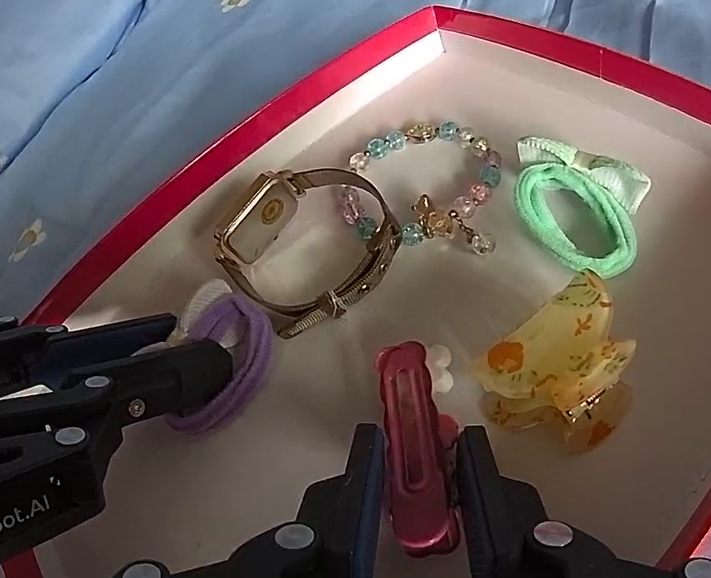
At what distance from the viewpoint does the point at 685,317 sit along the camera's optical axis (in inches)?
4.84

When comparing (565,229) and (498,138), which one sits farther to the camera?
(498,138)

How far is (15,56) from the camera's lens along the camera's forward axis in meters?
0.480

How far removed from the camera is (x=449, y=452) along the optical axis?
0.387 ft

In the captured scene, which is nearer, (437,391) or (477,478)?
(477,478)

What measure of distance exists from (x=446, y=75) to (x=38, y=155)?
17.33 inches

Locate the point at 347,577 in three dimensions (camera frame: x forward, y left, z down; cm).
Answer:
(7.0, 0.2, 4.5)

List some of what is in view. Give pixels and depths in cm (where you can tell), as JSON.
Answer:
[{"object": "gold watch", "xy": [259, 221], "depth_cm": 18.4}, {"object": "red hair clip", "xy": [414, 444], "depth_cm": 11.8}, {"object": "green hair tie", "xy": [573, 214]}]

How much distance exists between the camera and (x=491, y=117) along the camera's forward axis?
0.197m

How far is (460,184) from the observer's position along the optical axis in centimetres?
18.0

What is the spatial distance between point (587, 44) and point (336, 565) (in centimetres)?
20.0

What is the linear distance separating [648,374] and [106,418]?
0.139m

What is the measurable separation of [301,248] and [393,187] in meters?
0.042

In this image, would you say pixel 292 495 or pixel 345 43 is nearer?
pixel 292 495

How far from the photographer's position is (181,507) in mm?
140

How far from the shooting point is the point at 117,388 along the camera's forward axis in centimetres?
11.9

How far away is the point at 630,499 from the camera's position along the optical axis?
10.2cm

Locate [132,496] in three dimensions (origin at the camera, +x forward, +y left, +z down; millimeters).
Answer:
(148, 77, 68)
